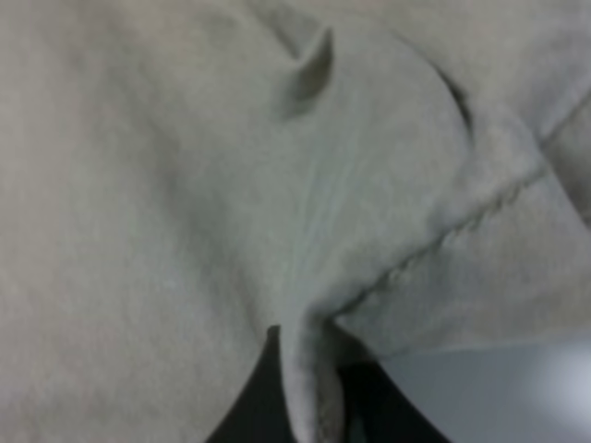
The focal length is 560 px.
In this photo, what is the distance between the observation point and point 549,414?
0.496 ft

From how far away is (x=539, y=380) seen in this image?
152 millimetres

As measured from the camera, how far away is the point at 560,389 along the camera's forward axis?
0.493 feet
